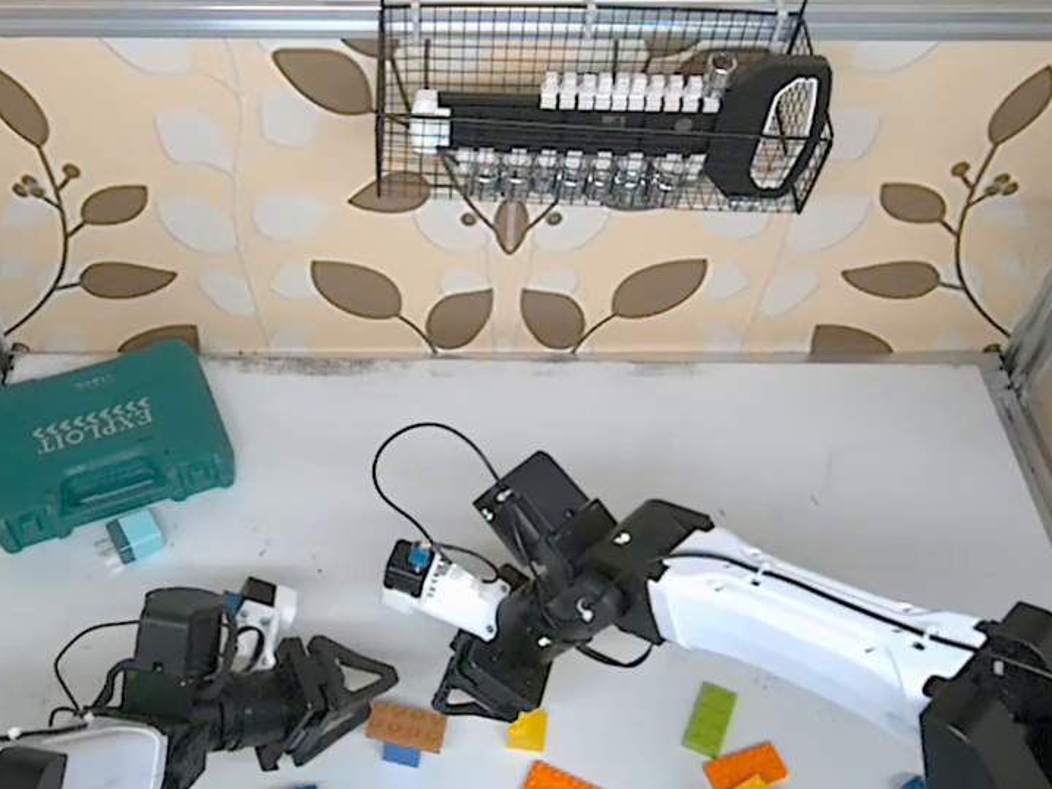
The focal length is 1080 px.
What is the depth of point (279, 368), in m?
1.219
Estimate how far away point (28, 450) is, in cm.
109.0
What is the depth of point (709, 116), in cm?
84.3
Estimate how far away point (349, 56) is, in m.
0.978
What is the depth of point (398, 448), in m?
0.723
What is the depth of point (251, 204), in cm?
110.5
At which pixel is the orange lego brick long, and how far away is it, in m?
(548, 783), 0.906 m
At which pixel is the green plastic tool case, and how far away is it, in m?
(71, 450), 1.087 m
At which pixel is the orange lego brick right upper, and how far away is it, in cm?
(735, 769), 91.8 cm
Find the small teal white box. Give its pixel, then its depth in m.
(138, 536), 1.054 m
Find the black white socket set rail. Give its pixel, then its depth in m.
(757, 125), 0.850 m
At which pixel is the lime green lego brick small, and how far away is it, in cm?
(713, 707), 95.2 cm
